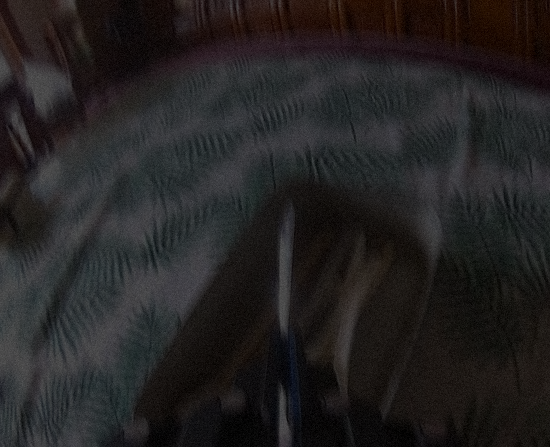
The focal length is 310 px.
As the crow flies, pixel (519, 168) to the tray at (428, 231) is 196 millimetres.
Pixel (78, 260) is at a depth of 315 millimetres.
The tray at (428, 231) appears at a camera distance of 183 millimetres.
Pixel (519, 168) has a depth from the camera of 257 millimetres.
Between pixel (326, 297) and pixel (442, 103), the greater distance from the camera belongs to pixel (442, 103).
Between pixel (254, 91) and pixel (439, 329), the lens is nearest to pixel (439, 329).
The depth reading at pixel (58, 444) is 169 millimetres.
